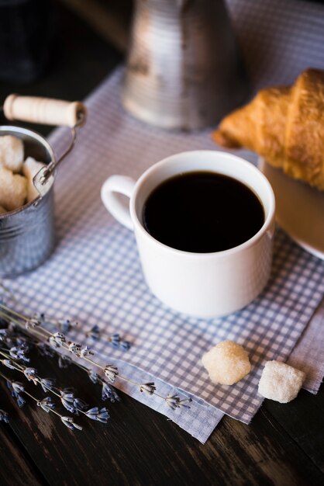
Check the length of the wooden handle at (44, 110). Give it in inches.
2.0 inches
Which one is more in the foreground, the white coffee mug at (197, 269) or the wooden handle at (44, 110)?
the white coffee mug
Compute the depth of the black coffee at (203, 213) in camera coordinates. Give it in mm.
521 millimetres
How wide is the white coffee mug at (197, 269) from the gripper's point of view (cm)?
8.7 centimetres
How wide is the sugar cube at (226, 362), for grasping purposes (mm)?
26 millimetres
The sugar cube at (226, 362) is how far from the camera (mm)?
499 millimetres
